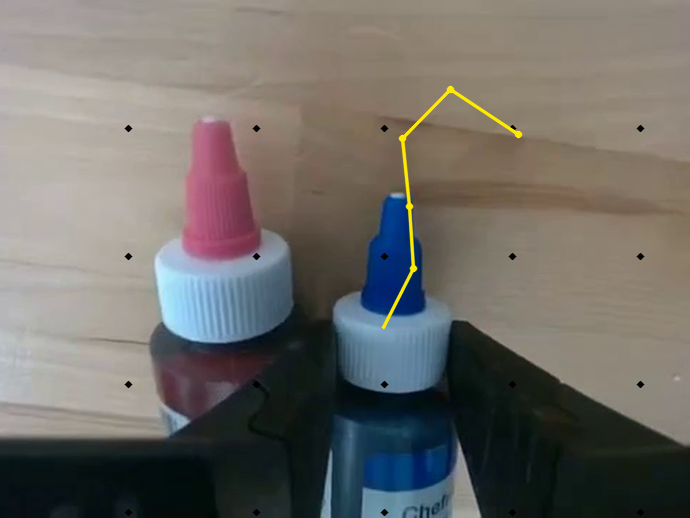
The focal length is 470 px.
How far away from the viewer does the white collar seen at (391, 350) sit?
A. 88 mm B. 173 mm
A
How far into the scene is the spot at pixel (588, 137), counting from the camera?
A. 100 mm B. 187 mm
A
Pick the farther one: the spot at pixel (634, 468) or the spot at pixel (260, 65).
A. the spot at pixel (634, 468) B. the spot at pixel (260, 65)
B
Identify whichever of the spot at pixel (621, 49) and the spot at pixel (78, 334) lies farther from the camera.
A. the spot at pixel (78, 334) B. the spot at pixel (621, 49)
A
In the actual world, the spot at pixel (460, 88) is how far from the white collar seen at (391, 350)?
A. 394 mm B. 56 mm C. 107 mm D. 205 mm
B
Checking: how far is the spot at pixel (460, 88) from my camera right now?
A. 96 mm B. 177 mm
A
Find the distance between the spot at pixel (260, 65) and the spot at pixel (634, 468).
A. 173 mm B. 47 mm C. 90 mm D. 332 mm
C
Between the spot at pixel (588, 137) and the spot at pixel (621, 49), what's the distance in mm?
18 mm
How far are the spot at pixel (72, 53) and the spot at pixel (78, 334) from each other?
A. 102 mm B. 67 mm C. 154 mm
B
